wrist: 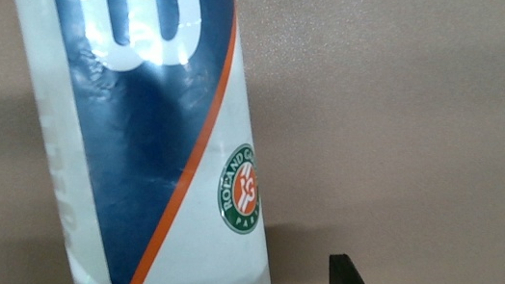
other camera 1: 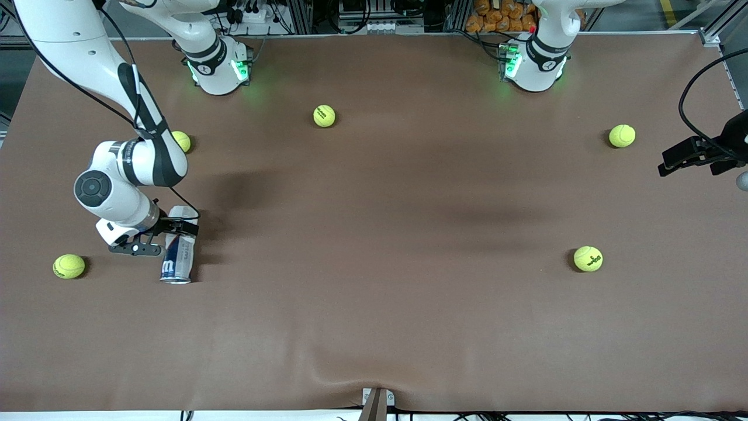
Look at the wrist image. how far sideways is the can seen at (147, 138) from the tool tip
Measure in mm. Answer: Left by 18 millimetres.
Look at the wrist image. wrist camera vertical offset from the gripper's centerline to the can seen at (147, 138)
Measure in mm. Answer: Up by 63 millimetres.
